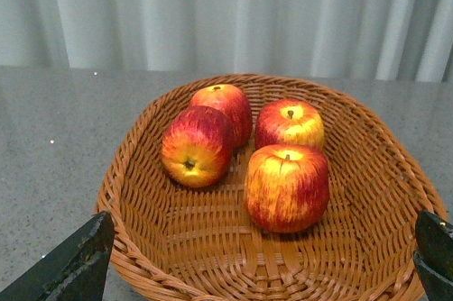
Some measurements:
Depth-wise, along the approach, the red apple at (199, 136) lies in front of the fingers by eight inches.
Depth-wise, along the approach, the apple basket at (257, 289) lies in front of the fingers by three inches.
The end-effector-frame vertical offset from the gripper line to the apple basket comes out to six inches down.
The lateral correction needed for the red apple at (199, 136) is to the left.
